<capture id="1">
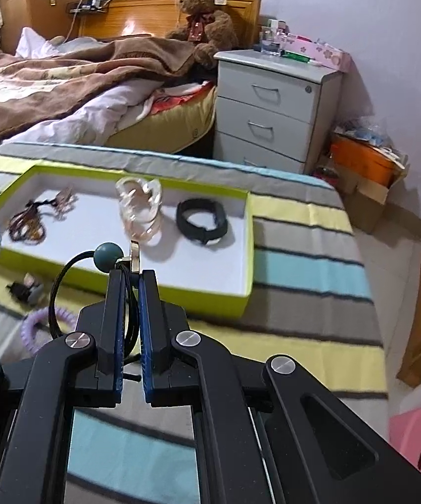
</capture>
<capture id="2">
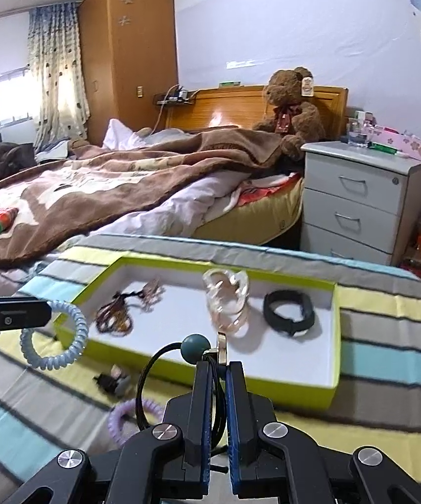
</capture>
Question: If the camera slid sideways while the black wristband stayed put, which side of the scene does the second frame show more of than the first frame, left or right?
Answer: Left

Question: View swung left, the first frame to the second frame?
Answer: Yes

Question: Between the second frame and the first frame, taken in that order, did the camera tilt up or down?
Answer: Down

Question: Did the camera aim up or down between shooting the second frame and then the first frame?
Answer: Down

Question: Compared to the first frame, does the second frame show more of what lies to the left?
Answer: Yes

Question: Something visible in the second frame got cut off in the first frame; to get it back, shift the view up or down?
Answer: Up

